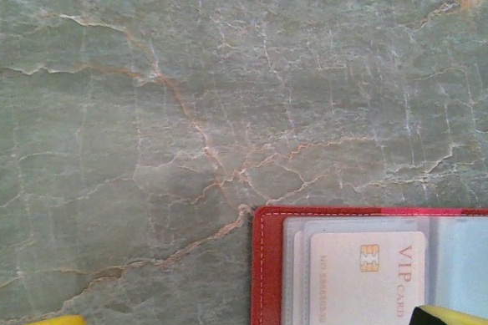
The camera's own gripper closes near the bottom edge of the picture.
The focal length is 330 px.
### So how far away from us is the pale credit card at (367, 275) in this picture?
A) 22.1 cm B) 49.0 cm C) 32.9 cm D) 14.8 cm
D) 14.8 cm

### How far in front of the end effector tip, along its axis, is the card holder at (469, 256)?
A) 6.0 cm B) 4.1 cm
A) 6.0 cm

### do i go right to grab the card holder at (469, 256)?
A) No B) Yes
B) Yes

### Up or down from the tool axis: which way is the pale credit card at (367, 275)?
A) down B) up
A) down

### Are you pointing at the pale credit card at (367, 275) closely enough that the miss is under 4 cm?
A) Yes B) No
B) No

